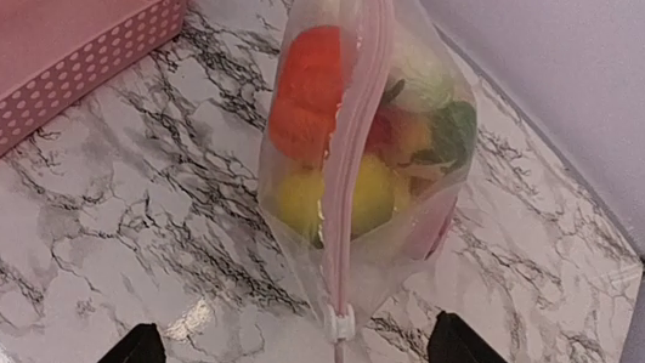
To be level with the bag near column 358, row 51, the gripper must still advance 126mm.
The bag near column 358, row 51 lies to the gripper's right.
